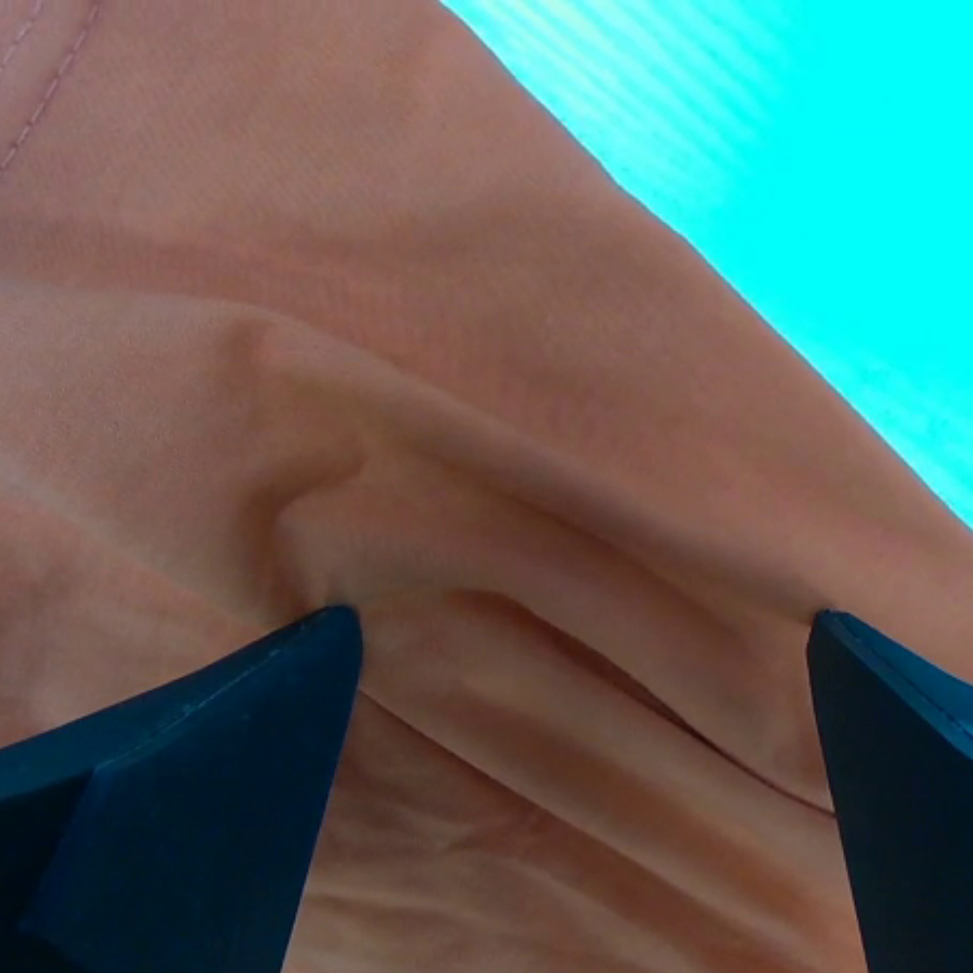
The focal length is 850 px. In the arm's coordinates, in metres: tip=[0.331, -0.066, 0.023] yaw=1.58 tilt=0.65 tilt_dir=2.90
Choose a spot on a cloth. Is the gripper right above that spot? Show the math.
Cloth: pixel (305, 329)
Going straight down, the gripper lands at: (579, 627)
Error right in the image ≈ -0.043 m
Error up in the image ≈ 0.051 m
Image right, in the arm's axes = (cos(yaw), sin(yaw)) = (cos(1.58), sin(1.58)) = (-0.009, 1.000)
Image up, in the arm's axes = (-sin(yaw), cos(yaw)) = (-1.000, -0.009)
Move = error right × image right + error up × image up = -0.043 × (-0.009, 1.000) + 0.051 × (-1.000, -0.009) = (-0.051, -0.043) m
New position = tip + move = (0.331, -0.066) + (-0.051, -0.043) = (0.280, -0.109) m
Length of the move = √((-0.051)² + (-0.043)²) = 0.067 m
Lined up (within 0.02 m)? 0.067 ≥ 0.02, so no
